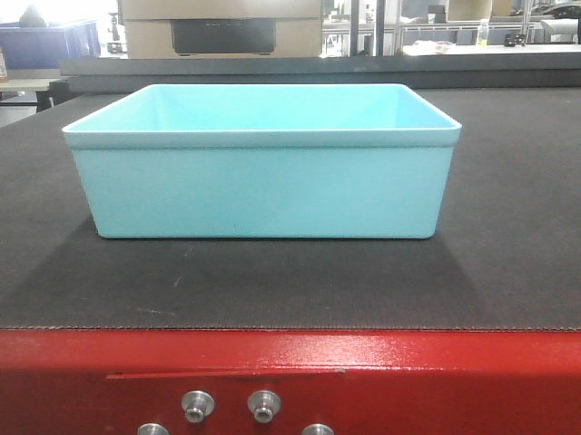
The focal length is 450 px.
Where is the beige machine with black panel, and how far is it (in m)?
(153, 28), 1.091 m
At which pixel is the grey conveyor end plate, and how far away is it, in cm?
(433, 72), 107.1 cm
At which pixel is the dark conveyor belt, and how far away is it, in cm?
(505, 246), 38.2 cm
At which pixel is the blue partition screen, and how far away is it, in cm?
(23, 46), 175.2 cm
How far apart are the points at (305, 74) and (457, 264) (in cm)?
84.1
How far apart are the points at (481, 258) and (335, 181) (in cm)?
13.4
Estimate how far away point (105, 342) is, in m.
0.281
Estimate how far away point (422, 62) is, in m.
1.069
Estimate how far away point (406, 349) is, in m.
0.270
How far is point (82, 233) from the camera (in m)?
0.419
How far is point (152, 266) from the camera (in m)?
0.361
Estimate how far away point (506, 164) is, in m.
0.582
